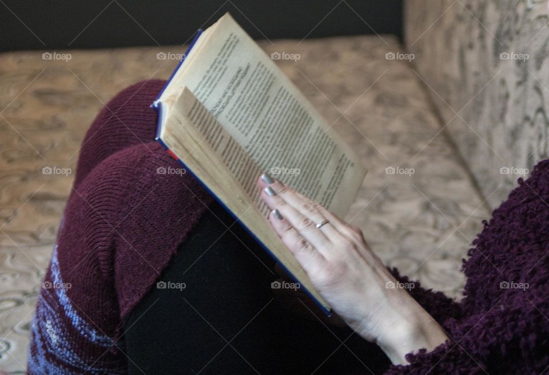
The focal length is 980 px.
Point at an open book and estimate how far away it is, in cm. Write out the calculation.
Position in the image: (251, 134)
Edges: (189, 47), (329, 311)
Apparent span = sqrt((329 - 189)^2 + (311 - 47)^2) = 299 px
True span ≈ 24.0 cm
Depth = focal length * true span / apparent span = 980 * 24.0 / 299 = 78.7 cm
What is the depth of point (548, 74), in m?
0.962
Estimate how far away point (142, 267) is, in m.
0.722
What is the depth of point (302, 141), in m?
0.840
